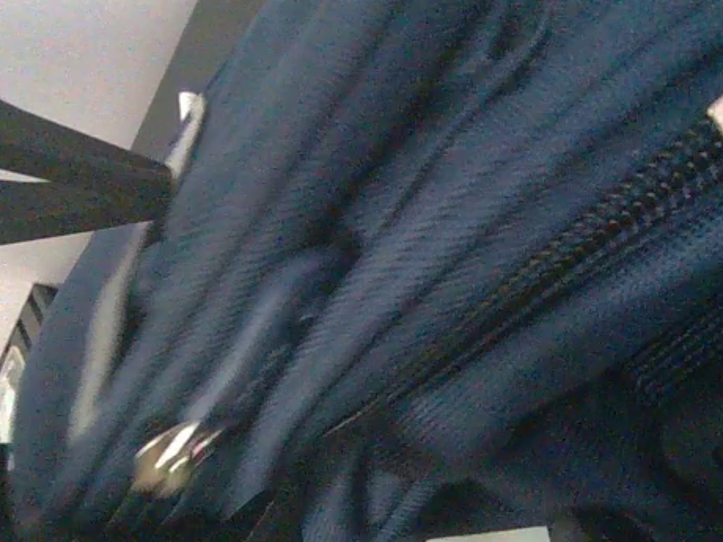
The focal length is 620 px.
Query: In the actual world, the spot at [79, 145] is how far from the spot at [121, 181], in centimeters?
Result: approx 1.2 cm
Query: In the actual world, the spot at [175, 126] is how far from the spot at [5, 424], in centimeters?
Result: approx 33.6 cm
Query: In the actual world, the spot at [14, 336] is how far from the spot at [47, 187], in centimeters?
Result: approx 59.0 cm
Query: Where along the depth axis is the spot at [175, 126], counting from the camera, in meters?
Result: 0.533 m from the camera.
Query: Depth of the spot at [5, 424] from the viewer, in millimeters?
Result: It's roughly 608 mm from the lens.
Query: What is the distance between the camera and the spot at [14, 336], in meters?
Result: Its depth is about 0.661 m.
